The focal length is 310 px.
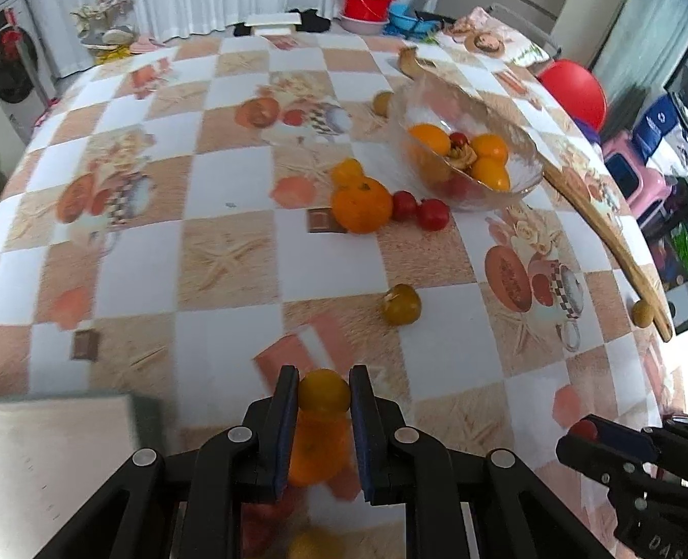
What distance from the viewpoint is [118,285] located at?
16.3cm

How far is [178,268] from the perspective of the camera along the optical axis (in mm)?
174

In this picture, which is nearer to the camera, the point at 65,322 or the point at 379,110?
the point at 65,322

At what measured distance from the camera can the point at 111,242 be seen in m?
0.174

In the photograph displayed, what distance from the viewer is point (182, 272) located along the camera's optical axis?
17.3cm

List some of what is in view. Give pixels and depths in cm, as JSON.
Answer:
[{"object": "yellow fruit", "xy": [324, 389], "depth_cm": 11.2}]

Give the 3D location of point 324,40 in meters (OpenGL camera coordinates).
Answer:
(-0.021, 0.322, -0.333)

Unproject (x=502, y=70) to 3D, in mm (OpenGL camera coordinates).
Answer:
(259, 336, -375)

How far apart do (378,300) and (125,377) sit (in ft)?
0.513

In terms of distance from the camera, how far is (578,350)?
0.190m

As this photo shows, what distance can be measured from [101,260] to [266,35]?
36.4 centimetres

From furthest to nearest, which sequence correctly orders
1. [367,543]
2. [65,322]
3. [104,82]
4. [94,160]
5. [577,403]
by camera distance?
[104,82] > [94,160] > [577,403] > [65,322] > [367,543]

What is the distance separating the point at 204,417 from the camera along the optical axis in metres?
0.141

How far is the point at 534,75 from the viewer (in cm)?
78.5

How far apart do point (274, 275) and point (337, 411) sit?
0.314 feet

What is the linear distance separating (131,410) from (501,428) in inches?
7.87

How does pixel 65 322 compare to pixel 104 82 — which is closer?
pixel 65 322

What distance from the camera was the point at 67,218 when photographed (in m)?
0.176
